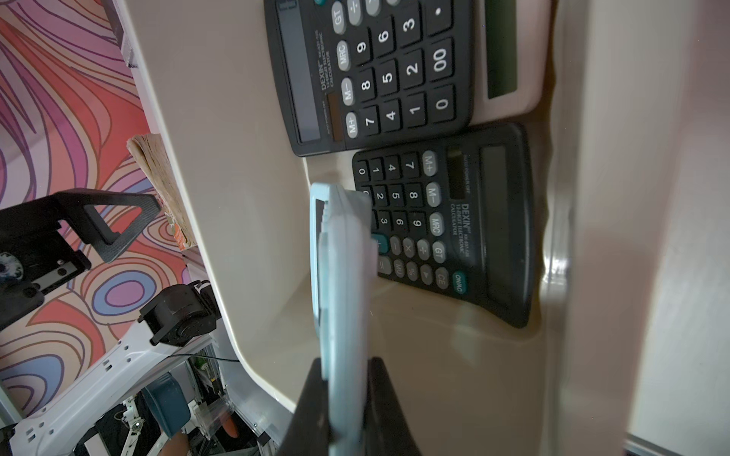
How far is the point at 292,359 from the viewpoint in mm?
190

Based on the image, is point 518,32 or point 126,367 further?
point 126,367

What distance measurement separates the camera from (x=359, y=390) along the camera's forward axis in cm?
6.7

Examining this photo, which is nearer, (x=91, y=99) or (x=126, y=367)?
(x=126, y=367)

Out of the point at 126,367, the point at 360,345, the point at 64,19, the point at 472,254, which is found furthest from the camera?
the point at 64,19

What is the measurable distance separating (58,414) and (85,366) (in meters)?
0.309

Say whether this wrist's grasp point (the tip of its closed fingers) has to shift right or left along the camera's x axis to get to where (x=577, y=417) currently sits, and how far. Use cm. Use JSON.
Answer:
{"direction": "right", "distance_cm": 6.1}

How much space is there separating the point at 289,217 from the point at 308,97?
0.095 metres

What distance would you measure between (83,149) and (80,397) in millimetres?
463

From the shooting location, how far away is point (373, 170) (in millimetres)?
209

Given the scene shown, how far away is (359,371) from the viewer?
6.7cm

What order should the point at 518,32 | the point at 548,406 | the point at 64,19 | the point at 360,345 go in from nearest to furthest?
the point at 360,345, the point at 548,406, the point at 518,32, the point at 64,19

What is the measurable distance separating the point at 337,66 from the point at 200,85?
9.4 centimetres

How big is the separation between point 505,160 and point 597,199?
0.106 m

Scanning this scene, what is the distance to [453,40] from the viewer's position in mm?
141

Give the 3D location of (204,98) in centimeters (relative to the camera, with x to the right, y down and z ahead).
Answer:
(-10.1, -8.2, 17.4)

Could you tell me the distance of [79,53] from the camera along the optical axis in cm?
52.4

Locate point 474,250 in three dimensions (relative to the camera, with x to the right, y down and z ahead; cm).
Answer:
(8.4, 1.5, 17.5)

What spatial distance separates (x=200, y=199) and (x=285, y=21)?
0.139 metres

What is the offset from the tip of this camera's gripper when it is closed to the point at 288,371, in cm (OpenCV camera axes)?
(-4.6, 4.4, 8.6)

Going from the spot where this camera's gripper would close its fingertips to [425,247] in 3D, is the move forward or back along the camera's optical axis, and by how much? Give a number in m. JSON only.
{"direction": "forward", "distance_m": 0.104}

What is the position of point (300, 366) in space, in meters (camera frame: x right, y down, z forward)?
(-0.037, 0.092, 0.182)

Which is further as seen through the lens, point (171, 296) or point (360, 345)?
point (171, 296)

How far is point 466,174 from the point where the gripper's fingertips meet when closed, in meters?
0.129

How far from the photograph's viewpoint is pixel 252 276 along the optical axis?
20.8 centimetres

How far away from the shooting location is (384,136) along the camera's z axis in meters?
0.180

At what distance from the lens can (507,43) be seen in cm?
13.3
